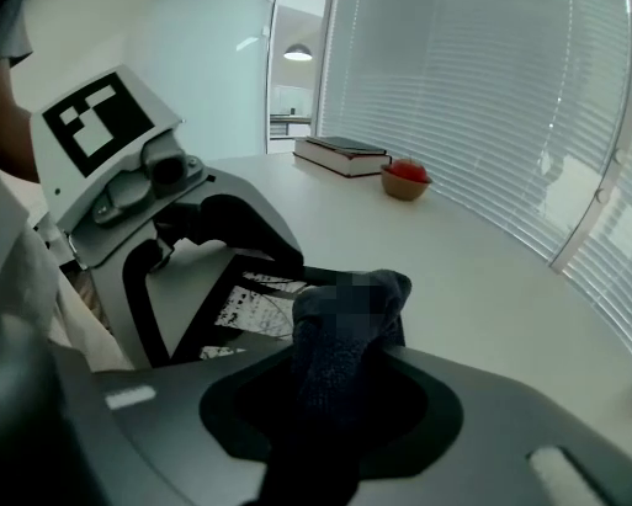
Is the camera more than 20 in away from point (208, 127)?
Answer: Yes.
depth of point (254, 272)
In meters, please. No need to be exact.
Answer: Around 0.17 m.
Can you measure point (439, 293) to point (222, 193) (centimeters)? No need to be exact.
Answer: Roughly 22 cm in a straight line.
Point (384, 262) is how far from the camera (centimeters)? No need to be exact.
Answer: The depth is 20 cm.
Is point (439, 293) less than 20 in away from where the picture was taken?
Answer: Yes.
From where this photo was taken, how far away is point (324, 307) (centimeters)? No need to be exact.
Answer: 9 cm.
